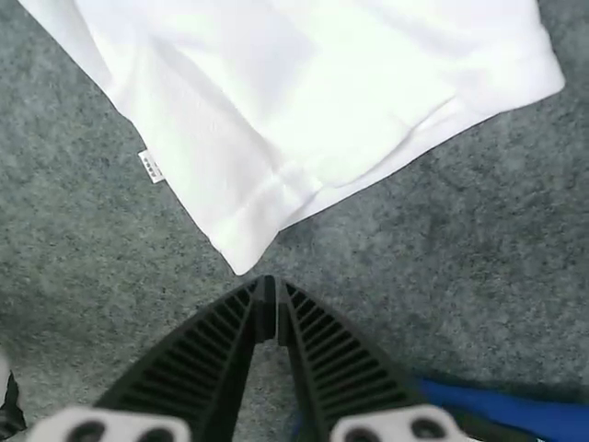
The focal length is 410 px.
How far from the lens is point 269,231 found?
191 mm

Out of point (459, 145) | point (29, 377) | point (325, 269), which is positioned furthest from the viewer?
point (29, 377)

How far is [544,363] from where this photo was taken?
22.3 cm

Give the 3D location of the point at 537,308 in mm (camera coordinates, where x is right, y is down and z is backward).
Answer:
(117, 43, -208)

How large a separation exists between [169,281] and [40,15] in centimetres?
12.4

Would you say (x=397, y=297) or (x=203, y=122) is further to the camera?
(x=397, y=297)

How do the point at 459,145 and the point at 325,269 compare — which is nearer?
the point at 459,145

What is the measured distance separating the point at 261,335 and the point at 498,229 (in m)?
0.125

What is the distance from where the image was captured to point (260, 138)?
17.5 cm

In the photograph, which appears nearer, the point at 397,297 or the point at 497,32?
the point at 497,32

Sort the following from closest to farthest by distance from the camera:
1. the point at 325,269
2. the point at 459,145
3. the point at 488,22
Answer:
the point at 488,22
the point at 459,145
the point at 325,269

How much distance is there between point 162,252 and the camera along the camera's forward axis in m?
0.201

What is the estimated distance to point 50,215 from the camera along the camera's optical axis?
0.195 meters

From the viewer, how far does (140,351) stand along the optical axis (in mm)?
231

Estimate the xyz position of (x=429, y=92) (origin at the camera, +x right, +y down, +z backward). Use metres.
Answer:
(0.049, -0.051, -0.164)

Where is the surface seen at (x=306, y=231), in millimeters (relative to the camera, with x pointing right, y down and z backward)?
(1, 5, -193)

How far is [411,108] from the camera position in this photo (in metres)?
0.167

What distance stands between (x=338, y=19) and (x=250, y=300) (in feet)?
0.353

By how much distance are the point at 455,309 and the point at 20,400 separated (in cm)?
25.9

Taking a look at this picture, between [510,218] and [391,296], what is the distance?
0.065m

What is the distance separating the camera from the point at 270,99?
16.8 cm

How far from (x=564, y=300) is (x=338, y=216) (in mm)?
121

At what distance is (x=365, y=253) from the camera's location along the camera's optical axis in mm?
197
